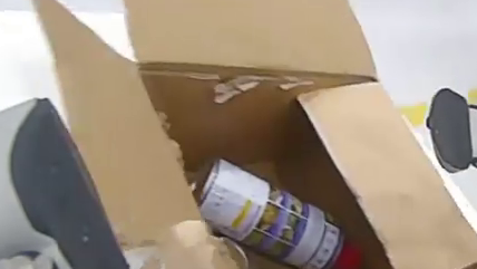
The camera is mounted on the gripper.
Operator: Am I right that the can located at [265, 219] is wider than 2 inches?
Robot: yep
Operator: Please determine how far apart the box located at [255, 67] and the can located at [265, 219] are.
Robot: approximately 5.8 inches
Operator: Find the distance between the can located at [265, 219] and the camera.
Robot: approximately 20.4 inches
